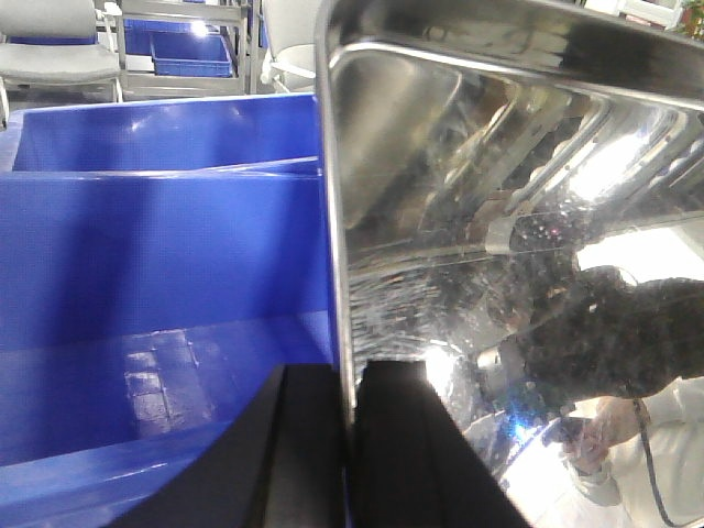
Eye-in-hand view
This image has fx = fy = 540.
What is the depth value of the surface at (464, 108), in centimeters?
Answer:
22.5 centimeters
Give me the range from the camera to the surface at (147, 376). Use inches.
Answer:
19.2 inches
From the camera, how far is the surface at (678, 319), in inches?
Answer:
9.7 inches
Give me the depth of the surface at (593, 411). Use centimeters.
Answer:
21.3 centimeters
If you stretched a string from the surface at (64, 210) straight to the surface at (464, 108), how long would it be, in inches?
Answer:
13.9 inches
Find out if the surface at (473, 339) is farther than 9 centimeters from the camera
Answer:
Yes
